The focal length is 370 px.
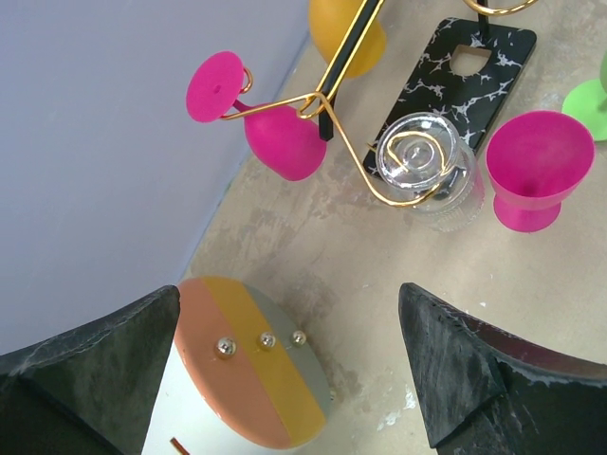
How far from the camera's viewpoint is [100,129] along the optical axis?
0.508 m

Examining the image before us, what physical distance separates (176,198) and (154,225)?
60 millimetres

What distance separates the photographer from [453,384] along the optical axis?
0.315 feet

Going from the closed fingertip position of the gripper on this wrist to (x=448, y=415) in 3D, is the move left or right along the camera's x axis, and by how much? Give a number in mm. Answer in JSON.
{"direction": "right", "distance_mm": 46}

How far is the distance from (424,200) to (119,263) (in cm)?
54.6

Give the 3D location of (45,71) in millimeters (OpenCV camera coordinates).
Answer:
(-314, -190, 434)

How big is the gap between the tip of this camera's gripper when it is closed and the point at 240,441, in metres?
0.250

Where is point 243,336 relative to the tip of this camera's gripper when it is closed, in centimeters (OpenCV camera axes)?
(-6.7, 9.8, 27.7)

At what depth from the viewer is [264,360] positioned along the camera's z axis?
0.420 metres

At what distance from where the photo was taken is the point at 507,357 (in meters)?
0.075

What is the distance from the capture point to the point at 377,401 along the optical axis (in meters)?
0.499

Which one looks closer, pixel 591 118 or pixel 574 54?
pixel 591 118

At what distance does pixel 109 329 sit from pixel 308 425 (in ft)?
1.177

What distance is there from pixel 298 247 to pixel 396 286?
173 millimetres

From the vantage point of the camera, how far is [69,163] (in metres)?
0.496

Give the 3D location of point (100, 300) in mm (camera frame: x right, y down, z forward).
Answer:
(-352, 117, 619)

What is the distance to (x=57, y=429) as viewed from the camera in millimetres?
75

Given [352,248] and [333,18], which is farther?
[352,248]

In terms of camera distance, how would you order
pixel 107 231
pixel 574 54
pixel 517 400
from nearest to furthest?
pixel 517 400 → pixel 574 54 → pixel 107 231

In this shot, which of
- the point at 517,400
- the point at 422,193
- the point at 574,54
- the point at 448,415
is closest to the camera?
the point at 517,400

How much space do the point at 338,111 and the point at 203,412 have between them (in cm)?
49.5

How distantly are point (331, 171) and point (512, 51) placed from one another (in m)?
0.302

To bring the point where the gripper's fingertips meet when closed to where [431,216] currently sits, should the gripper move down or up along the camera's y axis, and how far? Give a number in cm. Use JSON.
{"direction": "up", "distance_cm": 3.6}

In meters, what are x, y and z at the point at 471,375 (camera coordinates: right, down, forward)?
(0.038, 0.034, 0.085)

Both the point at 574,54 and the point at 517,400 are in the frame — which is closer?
the point at 517,400

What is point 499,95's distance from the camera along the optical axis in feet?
1.615

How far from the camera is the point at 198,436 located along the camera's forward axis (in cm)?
33.3
